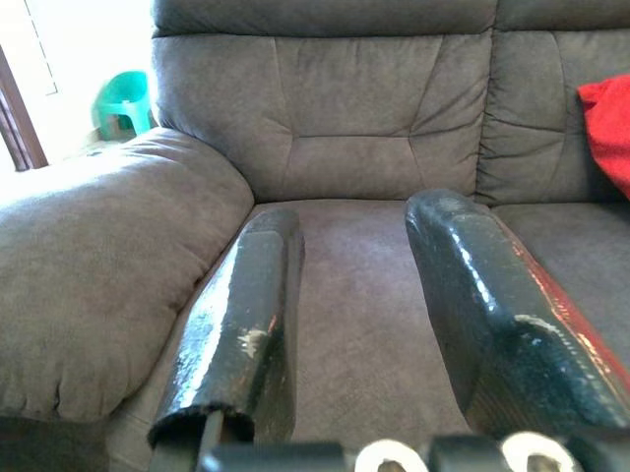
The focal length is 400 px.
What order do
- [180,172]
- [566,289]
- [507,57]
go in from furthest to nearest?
[507,57]
[180,172]
[566,289]

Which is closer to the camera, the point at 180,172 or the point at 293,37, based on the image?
the point at 180,172

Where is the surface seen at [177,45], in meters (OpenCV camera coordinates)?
(-0.256, -0.341, 0.744)

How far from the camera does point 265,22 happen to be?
71.8 centimetres

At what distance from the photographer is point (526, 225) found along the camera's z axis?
0.655m

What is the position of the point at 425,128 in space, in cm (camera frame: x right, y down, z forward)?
(21.0, -18.1, 72.8)

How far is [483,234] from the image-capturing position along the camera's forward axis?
0.068m

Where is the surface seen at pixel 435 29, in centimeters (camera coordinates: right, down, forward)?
(22.4, -35.8, 71.3)

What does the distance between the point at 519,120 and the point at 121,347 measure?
28.65 inches

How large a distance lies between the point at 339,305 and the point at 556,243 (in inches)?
14.37

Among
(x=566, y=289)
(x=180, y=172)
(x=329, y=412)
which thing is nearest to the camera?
(x=329, y=412)

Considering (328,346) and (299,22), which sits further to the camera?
(299,22)

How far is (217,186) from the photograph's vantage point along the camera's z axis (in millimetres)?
664

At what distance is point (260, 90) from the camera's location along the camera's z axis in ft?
2.367

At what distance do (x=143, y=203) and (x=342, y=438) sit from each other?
366mm

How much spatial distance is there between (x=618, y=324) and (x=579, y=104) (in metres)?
0.434

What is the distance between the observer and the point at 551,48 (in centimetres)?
69.5

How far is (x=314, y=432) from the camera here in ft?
1.187

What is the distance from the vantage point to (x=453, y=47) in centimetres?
71.6

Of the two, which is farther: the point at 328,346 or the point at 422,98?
the point at 422,98

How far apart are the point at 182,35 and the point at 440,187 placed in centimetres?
56.7

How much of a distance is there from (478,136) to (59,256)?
69.3 cm

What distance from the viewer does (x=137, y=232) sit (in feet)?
1.505
